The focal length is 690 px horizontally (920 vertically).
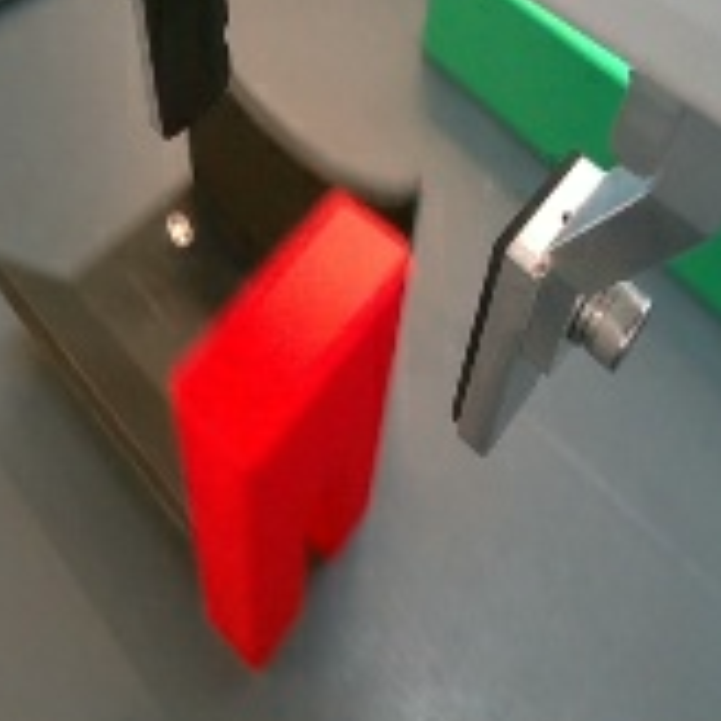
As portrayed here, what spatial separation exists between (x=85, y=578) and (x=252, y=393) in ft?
0.388

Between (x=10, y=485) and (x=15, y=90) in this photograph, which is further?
(x=15, y=90)

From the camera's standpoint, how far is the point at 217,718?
0.215 meters

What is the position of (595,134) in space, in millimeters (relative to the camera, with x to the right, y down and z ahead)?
(107, -78, 326)

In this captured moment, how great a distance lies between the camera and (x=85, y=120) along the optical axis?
340mm

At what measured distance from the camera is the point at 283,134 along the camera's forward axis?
0.260 metres

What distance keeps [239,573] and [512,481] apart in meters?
0.125

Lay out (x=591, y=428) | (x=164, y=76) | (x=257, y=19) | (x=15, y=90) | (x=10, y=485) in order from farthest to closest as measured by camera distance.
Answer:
1. (x=257, y=19)
2. (x=15, y=90)
3. (x=591, y=428)
4. (x=10, y=485)
5. (x=164, y=76)

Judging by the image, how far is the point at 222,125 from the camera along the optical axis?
0.923 ft

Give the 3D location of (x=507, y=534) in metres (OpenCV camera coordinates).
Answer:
(0.053, 0.047, 0.256)

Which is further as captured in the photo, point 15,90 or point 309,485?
point 15,90

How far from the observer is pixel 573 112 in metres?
0.330

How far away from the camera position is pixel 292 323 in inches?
6.42

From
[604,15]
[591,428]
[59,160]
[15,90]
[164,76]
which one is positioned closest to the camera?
[604,15]

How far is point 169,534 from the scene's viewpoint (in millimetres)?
242

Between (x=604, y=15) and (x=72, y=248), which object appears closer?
(x=604, y=15)

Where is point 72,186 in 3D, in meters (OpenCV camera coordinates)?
(-0.139, -0.063, 0.318)

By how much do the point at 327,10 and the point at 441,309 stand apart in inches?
6.95

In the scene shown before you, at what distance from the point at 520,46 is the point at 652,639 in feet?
0.685

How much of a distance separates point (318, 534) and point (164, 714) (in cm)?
6.6

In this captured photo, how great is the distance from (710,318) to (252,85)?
0.774ft

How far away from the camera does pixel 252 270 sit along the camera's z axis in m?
0.294

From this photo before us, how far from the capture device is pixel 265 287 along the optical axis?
0.549 ft
